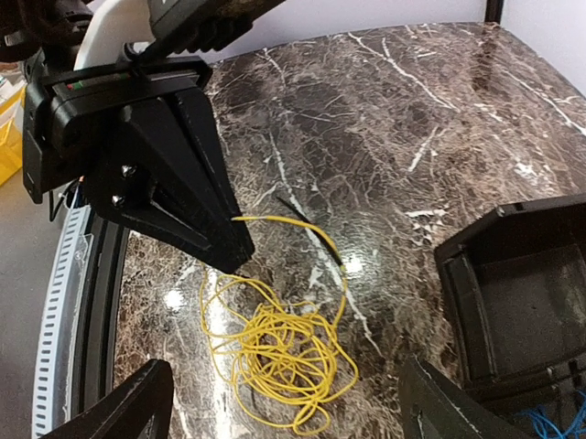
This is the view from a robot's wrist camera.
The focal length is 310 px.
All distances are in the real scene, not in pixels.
A straight line from point (537, 247) to point (54, 219) would be 23 inches long.
Point (424, 62) is at a depth of 16 inches.
Along the camera's viewing axis, point (82, 51) is 4 inches out.
Point (346, 391) is at a depth of 8 inches.
Of point (537, 247) and point (54, 219), the camera is closer to point (537, 247).
The camera is separated from point (87, 400) by 9 inches.
